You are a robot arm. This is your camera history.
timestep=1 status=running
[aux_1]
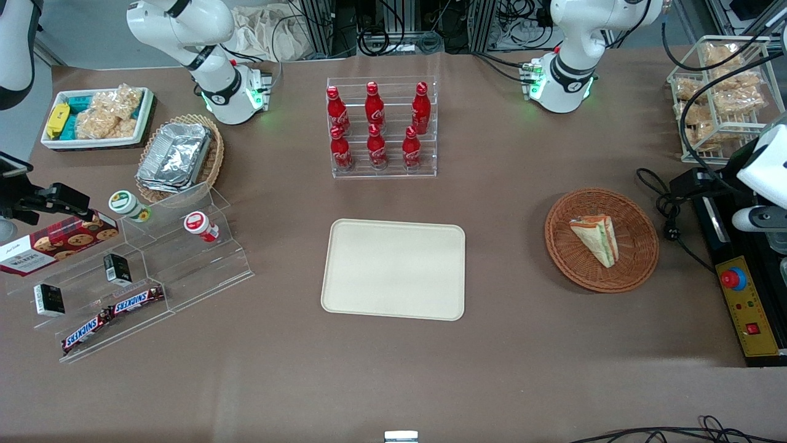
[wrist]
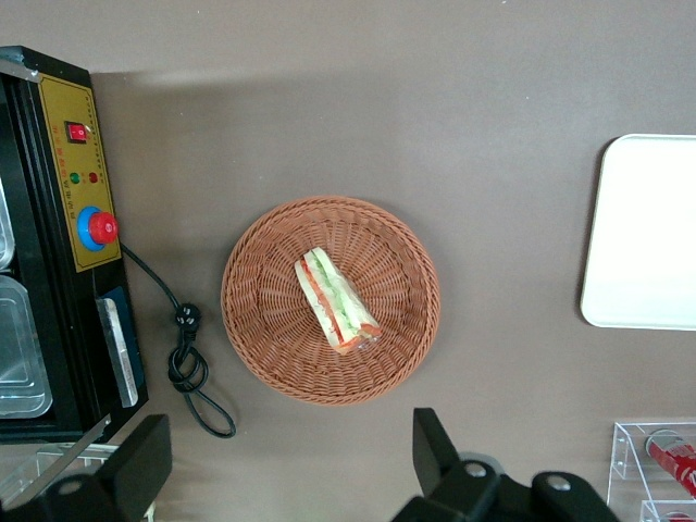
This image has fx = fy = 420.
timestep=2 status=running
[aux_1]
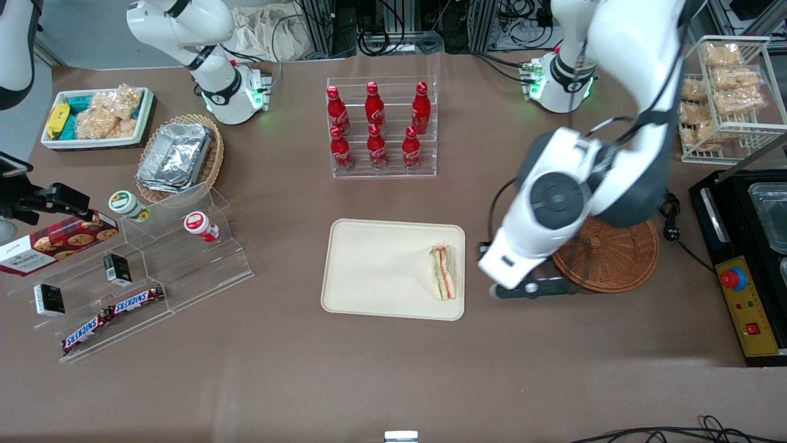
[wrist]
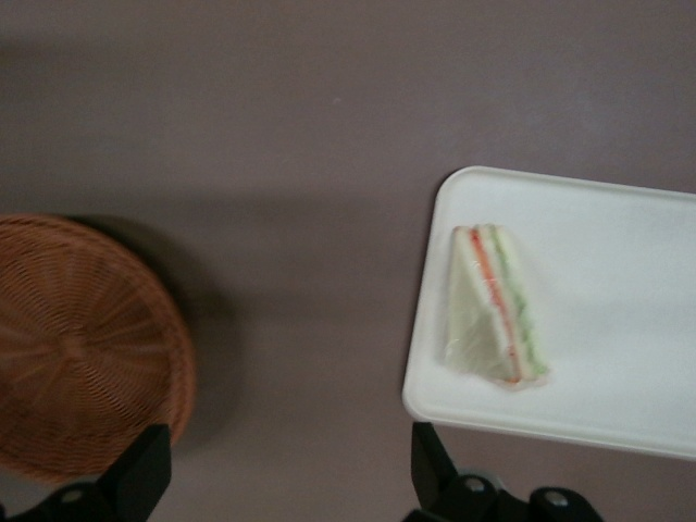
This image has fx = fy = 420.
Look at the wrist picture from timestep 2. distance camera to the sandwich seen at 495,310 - 40 cm
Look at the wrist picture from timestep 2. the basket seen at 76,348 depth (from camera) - 45 cm
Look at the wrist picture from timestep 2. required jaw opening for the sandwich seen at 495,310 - 8 cm
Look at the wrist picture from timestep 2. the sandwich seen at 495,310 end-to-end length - 16 cm
